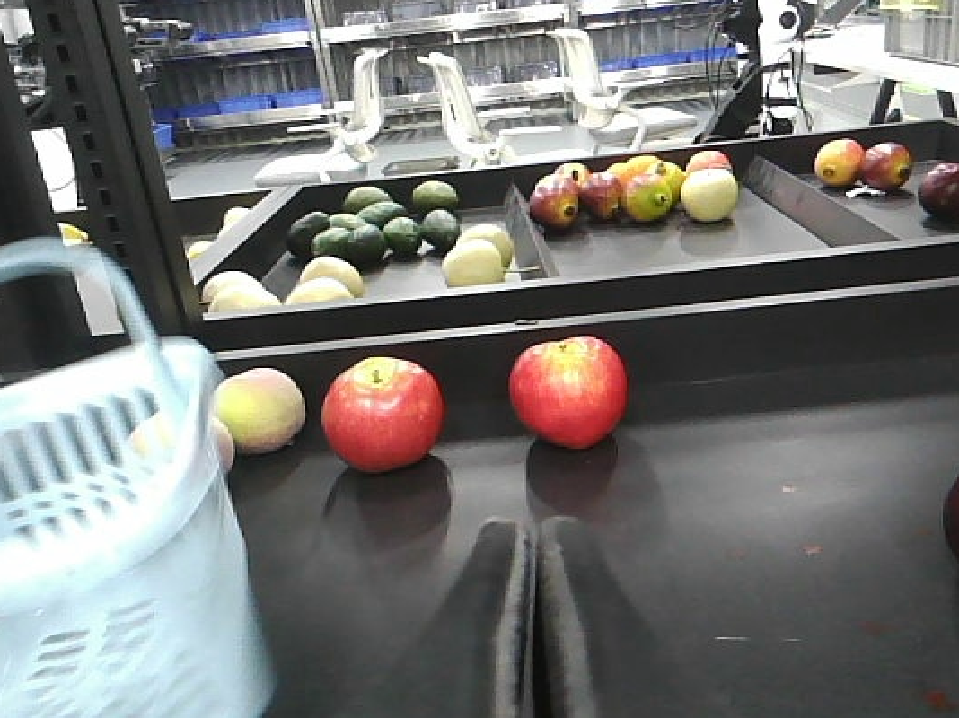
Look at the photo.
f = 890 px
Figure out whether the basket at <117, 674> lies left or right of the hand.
left
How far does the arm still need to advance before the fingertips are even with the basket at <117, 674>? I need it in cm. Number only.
22.2
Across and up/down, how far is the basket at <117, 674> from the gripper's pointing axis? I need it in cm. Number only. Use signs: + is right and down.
-18.0, 19.9
